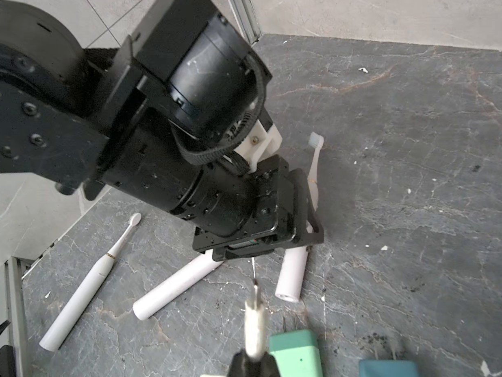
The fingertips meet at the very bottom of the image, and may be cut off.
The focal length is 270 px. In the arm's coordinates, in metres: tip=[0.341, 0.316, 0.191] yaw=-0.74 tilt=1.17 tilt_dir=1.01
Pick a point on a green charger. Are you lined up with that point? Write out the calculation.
Green charger: at (296, 361)
Where the gripper would land if it went straight down: (258, 367)
Offset right in the picture ≈ -0.025 m (measured parallel to the ground, though from here the point appears right of the landing spot)
Offset up in the picture ≈ 0.031 m
Picture right, in the arm's axes = (cos(yaw), sin(yaw)) = (cos(-0.74), sin(-0.74)) = (0.738, -0.674)
Picture up, in the arm's axes = (-sin(yaw), cos(yaw)) = (0.674, 0.738)
Move = offset right × picture right + offset up × picture up = -0.025 × (0.738, -0.674) + 0.031 × (0.674, 0.738) = (0.002, 0.040) m
Target = tip + move = (0.341, 0.316) + (0.002, 0.040) = (0.343, 0.356) m
Distance to move = √(0.002² + 0.040²) = 0.040 m
Lined up (within 0.02 m)? 0.040 ≥ 0.02, so no
